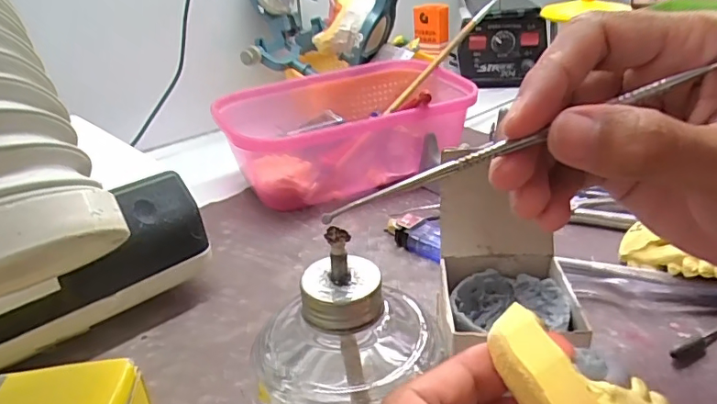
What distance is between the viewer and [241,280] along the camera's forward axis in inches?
11.84

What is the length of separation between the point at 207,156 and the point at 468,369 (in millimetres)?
432

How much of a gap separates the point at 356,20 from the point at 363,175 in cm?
16.0

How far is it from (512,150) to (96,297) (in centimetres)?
20.1

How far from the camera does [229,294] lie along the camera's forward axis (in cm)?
28.9

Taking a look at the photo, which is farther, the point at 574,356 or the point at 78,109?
the point at 78,109

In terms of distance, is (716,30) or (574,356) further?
(716,30)

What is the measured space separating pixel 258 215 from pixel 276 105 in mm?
103

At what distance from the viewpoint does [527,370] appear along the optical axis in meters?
0.14

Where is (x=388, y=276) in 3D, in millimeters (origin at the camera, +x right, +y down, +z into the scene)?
(17, 43, 294)

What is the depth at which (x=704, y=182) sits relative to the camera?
0.485 ft

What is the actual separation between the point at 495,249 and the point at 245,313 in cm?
13.4

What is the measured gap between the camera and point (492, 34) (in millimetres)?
601

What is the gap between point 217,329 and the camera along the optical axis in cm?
26.3

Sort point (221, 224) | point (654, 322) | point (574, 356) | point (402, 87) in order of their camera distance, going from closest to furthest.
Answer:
point (574, 356) < point (654, 322) < point (221, 224) < point (402, 87)

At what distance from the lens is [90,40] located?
622 millimetres

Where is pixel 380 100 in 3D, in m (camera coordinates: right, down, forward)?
(0.021, -0.095, 0.480)

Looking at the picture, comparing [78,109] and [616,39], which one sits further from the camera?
[78,109]

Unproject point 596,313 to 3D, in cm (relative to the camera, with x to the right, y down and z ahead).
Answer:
(11.9, 5.6, 25.8)

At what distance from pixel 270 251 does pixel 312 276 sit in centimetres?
15.3

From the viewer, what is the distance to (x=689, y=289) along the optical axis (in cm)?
25.5

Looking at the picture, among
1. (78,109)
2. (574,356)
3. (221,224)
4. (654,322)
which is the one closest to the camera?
(574,356)

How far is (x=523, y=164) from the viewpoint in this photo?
0.545ft
